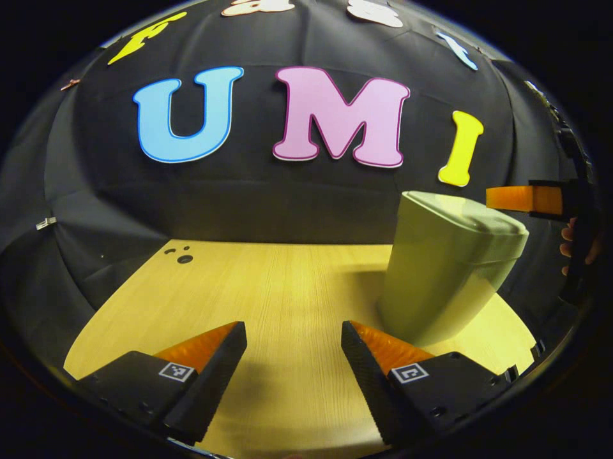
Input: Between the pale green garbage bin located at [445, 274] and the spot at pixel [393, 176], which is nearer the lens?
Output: the pale green garbage bin located at [445, 274]
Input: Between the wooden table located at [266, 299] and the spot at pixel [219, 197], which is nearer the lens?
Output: the wooden table located at [266, 299]
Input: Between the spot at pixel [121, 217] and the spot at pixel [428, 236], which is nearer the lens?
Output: the spot at pixel [428, 236]
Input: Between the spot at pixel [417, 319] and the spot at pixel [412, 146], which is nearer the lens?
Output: the spot at pixel [417, 319]
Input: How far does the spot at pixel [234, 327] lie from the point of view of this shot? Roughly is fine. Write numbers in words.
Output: five inches
